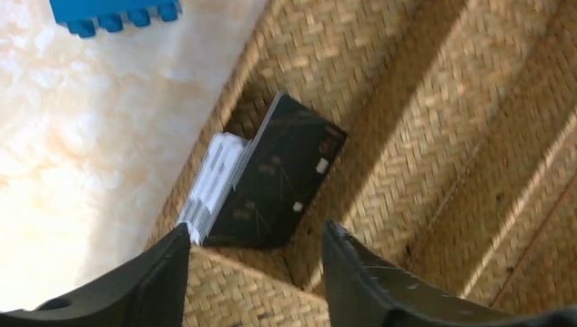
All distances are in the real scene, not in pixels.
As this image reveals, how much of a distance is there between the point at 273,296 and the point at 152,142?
0.442 feet

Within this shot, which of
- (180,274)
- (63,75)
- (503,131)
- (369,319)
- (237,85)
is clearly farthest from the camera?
(503,131)

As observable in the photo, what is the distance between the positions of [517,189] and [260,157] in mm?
148

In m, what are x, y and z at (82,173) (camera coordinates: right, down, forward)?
(-0.130, 0.006, 0.237)

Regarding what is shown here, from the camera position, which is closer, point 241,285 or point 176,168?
point 176,168

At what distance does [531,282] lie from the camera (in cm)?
29.3

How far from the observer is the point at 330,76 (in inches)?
10.03

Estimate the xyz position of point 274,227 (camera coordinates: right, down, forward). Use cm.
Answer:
(-0.9, 3.8, 23.3)

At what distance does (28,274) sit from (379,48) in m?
0.27

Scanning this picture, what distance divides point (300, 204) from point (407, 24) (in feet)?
0.43

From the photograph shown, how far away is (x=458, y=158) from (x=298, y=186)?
120 mm

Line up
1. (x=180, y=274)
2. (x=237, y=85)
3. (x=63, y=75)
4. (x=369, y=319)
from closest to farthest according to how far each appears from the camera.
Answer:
(x=369, y=319) < (x=180, y=274) < (x=237, y=85) < (x=63, y=75)

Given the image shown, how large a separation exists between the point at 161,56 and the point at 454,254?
217mm

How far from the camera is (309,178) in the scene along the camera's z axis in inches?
9.57

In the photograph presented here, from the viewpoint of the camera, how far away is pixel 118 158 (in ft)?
0.79

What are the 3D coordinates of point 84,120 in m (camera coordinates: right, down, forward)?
(-0.125, -0.026, 0.232)

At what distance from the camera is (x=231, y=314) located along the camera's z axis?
27.1 cm

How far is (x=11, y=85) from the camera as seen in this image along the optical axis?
221 mm

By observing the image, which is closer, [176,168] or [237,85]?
[237,85]

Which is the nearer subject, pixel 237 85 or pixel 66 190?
pixel 237 85

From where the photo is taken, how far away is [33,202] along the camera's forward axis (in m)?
0.23

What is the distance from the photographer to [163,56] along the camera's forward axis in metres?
0.23

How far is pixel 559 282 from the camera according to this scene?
0.28 metres
